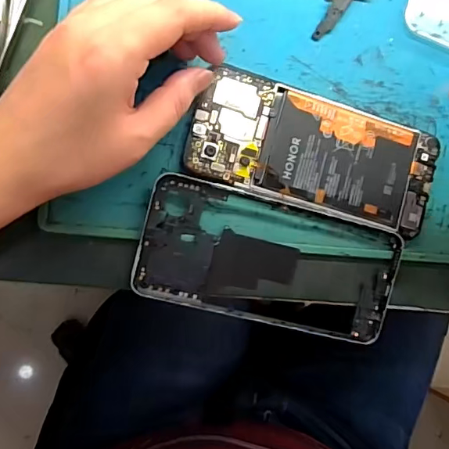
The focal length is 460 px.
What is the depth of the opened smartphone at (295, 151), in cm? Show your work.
Edges: (193, 114), (431, 187)
Actual size across the line of sight ≈ 16.1 cm
Size in the image = √((431 - 193)² + (187 - 114)²) = 249 px
Distance from the camera = focal length · actual size / size in the image = 460 · 16.1 / 249 = 29.7 cm
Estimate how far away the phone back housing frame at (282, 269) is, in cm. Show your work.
Edges: (142, 230), (391, 290)
Actual size across the line of sight ≈ 16.4 cm
Size in the image = √((391 - 142)² + (290 - 230)²) = 256 px
Distance from the camera = focal length · actual size / size in the image = 460 · 16.4 / 256 = 29.5 cm
